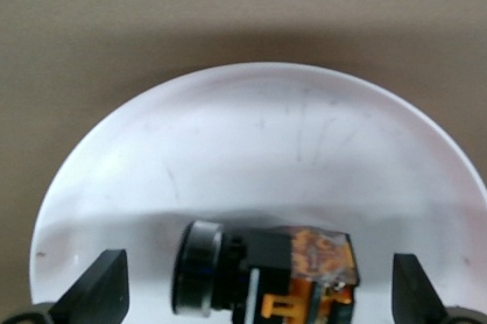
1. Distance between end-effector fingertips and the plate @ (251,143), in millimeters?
It measures 46 millimeters.
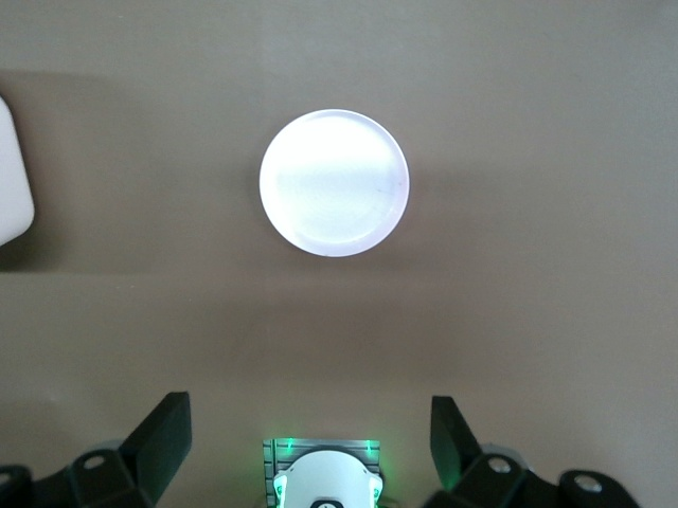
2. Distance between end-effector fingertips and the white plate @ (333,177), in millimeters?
It measures 394 millimeters.
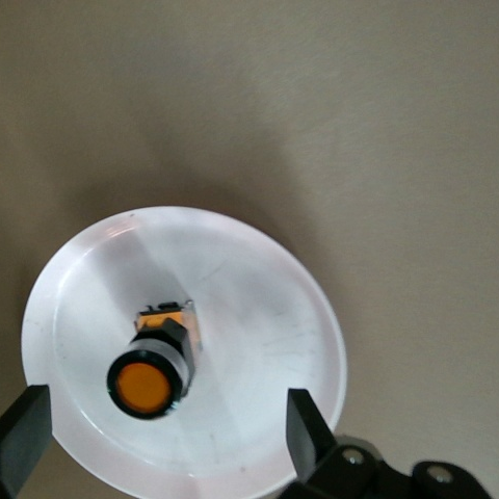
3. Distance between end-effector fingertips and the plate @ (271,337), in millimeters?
It measures 86 millimeters.
